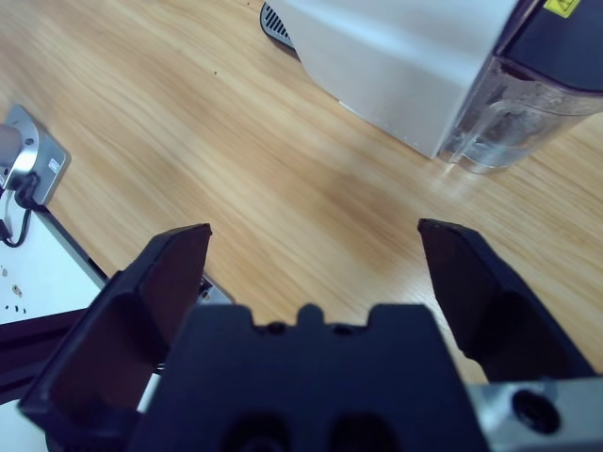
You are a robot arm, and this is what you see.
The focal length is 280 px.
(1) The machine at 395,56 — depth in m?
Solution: Approx. 0.180 m
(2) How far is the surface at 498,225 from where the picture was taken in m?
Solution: Approx. 0.280 m
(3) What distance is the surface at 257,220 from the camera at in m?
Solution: Approx. 0.352 m
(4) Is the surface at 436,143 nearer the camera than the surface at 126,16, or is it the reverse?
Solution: The surface at 436,143
